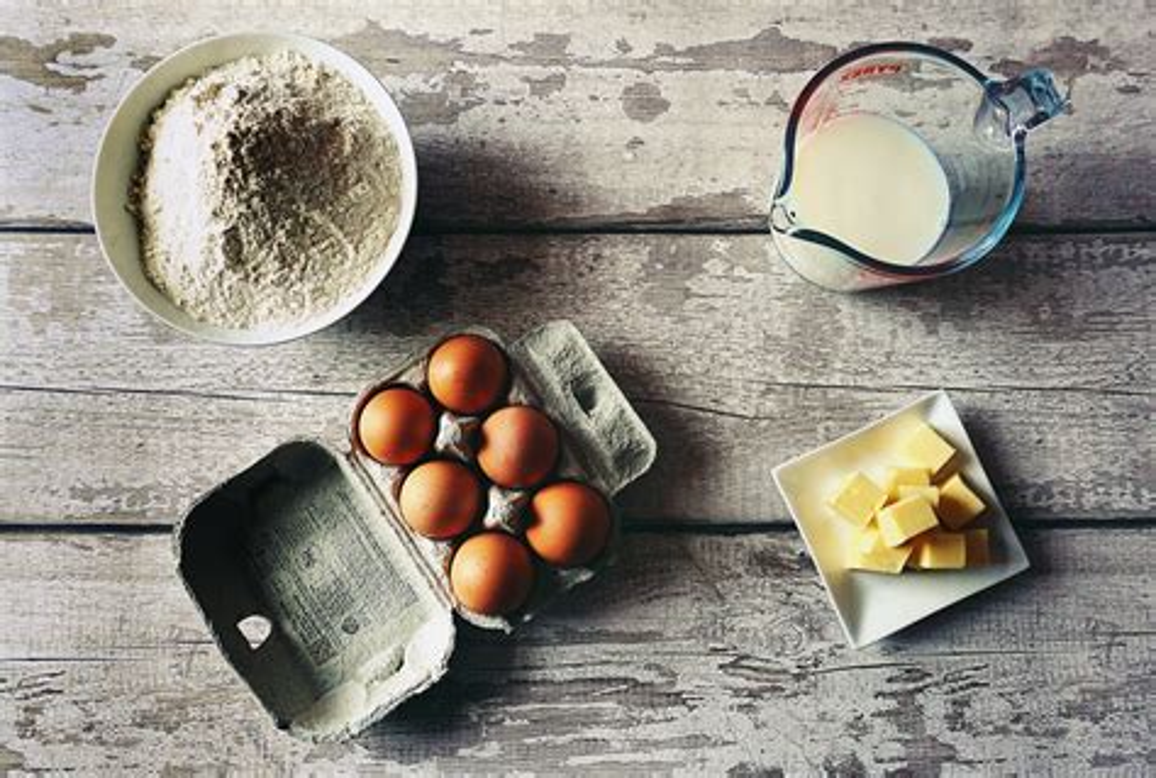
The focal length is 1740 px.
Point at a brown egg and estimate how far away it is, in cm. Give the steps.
Position in the image: (569, 523)
Edge pixels: (557, 567), (579, 484)
Size in the image = √((579 - 557)² + (567 - 484)²) = 86 px
Actual size ≈ 4.5 cm
Depth = focal length × actual size / size in the image = 1740 × 4.5 / 86 = 91.0 cm
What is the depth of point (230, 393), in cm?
97.9
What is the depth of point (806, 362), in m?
0.989
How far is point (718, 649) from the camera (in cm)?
97.4
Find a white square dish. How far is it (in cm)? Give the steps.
Position in the image: (832, 532)
Edge pixels: (854, 432), (927, 615)
Size in the image = √((927 - 854)² + (615 - 432)²) = 197 px
Actual size ≈ 11.0 cm
Depth = focal length × actual size / size in the image = 1740 × 11.0 / 197 = 97.2 cm
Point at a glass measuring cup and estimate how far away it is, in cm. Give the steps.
Position in the image: (945, 128)
Edge pixels: (779, 247), (1047, 71)
Size in the image = √((1047 - 779)² + (247 - 71)²) = 321 px
Actual size ≈ 17.5 cm
Depth = focal length × actual size / size in the image = 1740 × 17.5 / 321 = 94.9 cm
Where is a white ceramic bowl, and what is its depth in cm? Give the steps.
Position in the image: (128, 159)
Edge pixels: (96, 220), (403, 120)
Size in the image = √((403 - 96)² + (220 - 120)²) = 323 px
Actual size ≈ 17.4 cm
Depth = focal length × actual size / size in the image = 1740 × 17.4 / 323 = 93.7 cm
